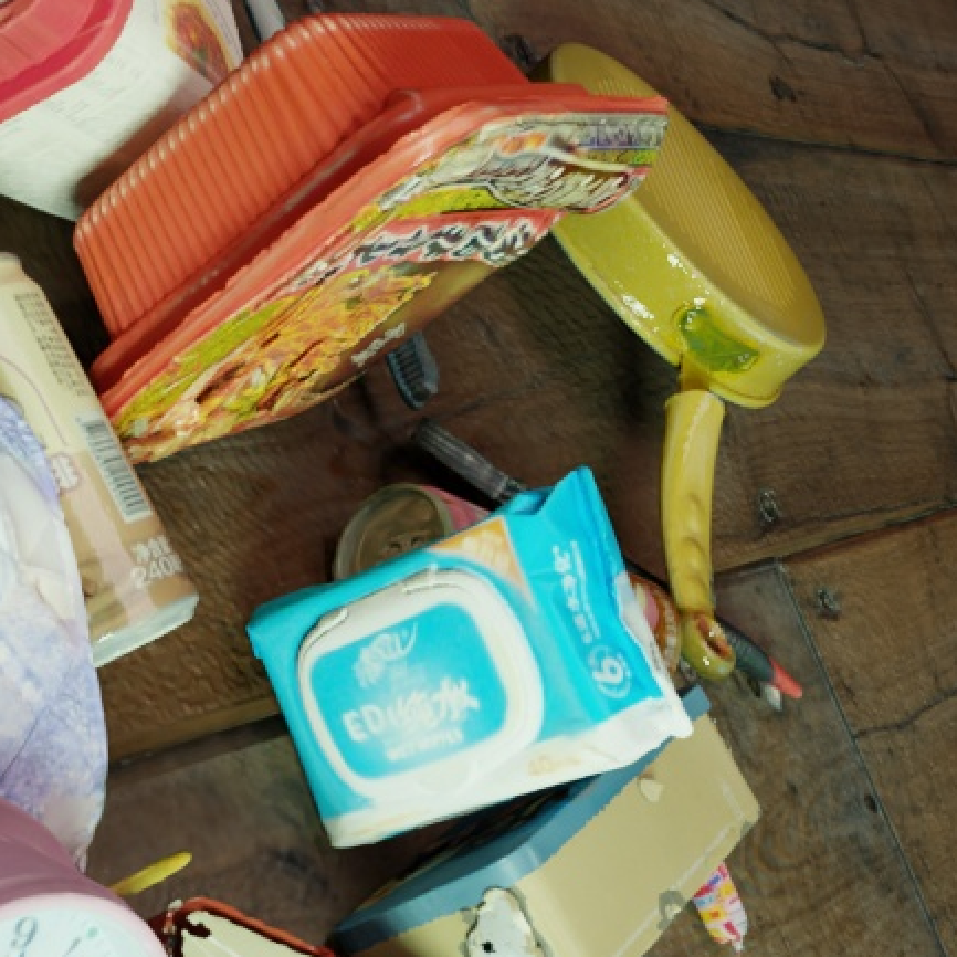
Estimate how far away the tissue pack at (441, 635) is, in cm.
65.2
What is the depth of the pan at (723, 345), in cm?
92.1
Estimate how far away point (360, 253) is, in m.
0.605
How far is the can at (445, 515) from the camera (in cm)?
76.4
